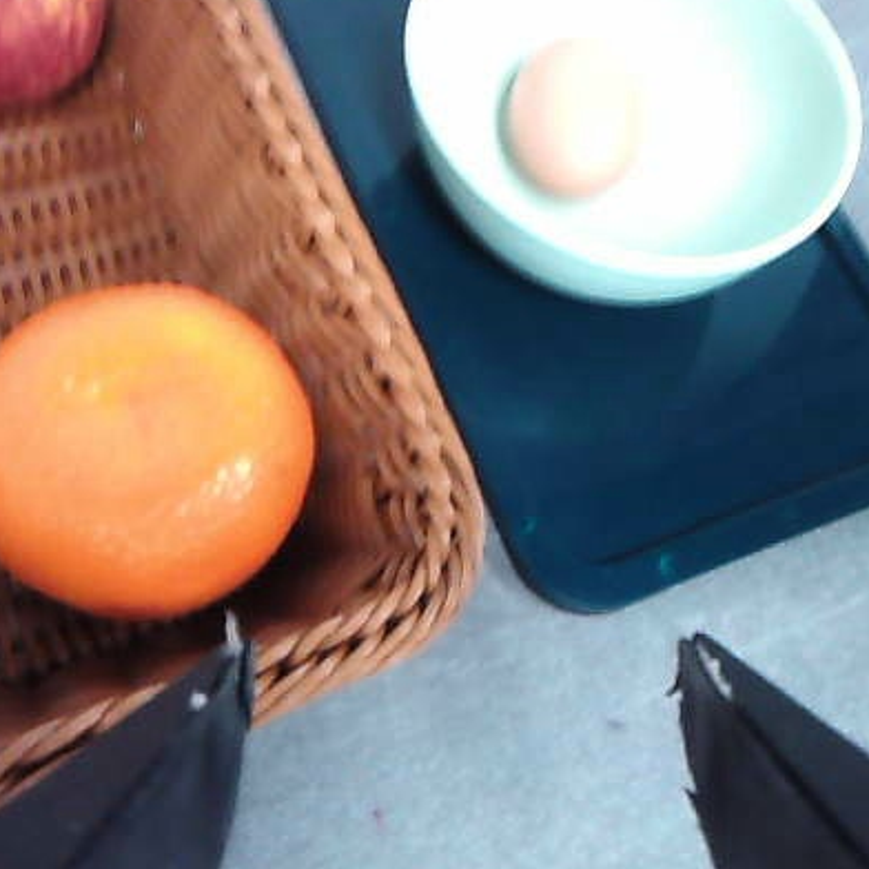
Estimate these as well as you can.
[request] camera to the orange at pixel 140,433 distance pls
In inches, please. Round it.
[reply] Estimated at 8 inches.
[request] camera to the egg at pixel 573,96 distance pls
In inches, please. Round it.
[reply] Estimated at 13 inches.
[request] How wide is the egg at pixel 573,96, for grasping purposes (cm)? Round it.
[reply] I'd estimate 5 centimeters.
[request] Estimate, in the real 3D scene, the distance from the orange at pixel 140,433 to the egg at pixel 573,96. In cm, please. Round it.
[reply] Somewhere around 20 centimeters.
